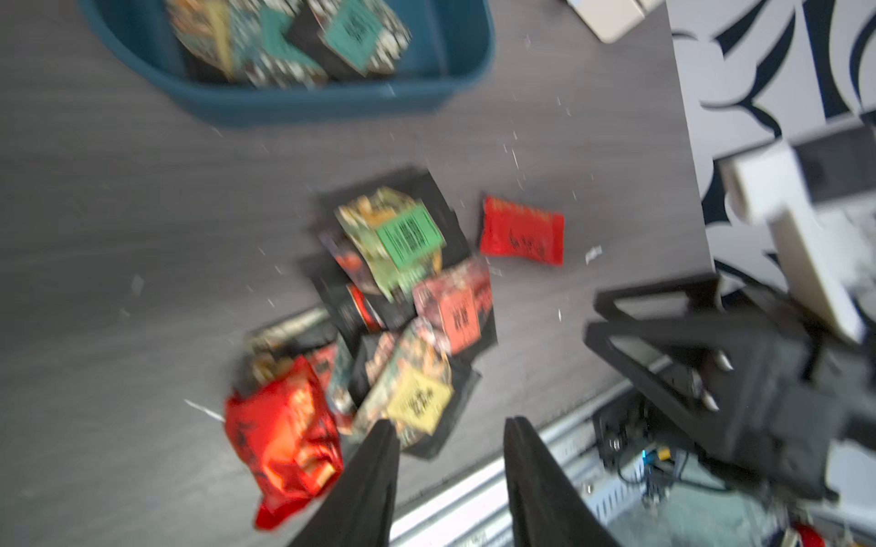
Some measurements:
Could you estimate how far the red foil sachet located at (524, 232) is from the gripper's fingertips in each direction? Please give signed x, y, z in m, where the axes are x right, y down, z forward.

(0.085, -0.082, 0.222)

